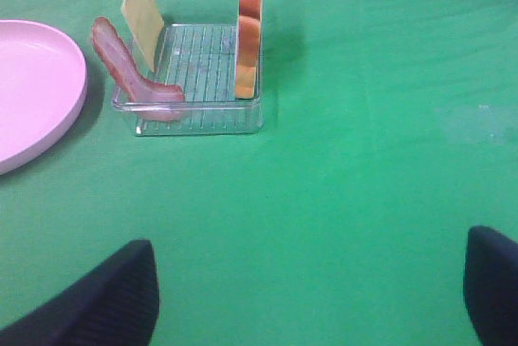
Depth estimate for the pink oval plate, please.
48.9cm.
